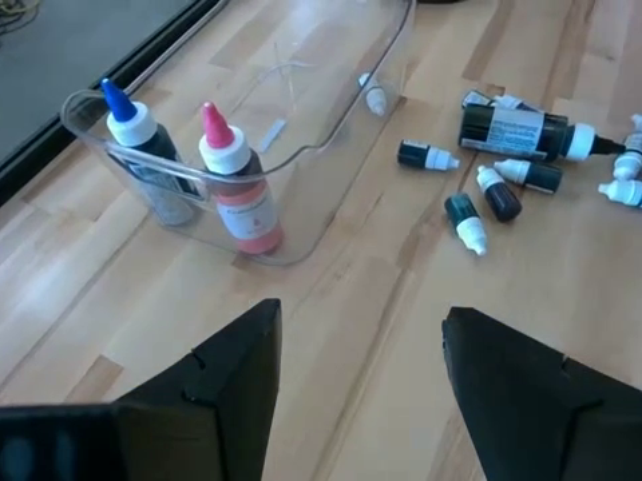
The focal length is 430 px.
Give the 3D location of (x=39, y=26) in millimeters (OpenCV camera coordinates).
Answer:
(-1603, -1223, 2475)

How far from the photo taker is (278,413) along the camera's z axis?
256mm

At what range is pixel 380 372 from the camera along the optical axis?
0.262 metres

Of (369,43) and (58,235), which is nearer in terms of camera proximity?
(58,235)

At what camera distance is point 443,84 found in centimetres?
40.8

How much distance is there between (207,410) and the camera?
5.6 centimetres

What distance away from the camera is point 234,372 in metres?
0.067

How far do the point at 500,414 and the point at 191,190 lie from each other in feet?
0.714

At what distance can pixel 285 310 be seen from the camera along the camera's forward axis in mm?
294

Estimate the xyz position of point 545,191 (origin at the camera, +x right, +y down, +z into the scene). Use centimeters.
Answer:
(16.7, -3.6, 32.0)

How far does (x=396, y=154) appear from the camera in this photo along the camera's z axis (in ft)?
1.195

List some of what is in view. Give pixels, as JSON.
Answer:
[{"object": "clear box", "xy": [296, 114]}]

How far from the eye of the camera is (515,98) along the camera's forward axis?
0.362m

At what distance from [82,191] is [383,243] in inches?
10.53

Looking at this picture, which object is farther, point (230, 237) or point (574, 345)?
point (230, 237)

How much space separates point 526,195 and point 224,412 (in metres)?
0.318

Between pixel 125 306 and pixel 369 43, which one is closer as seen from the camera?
pixel 125 306

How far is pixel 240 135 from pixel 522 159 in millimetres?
225
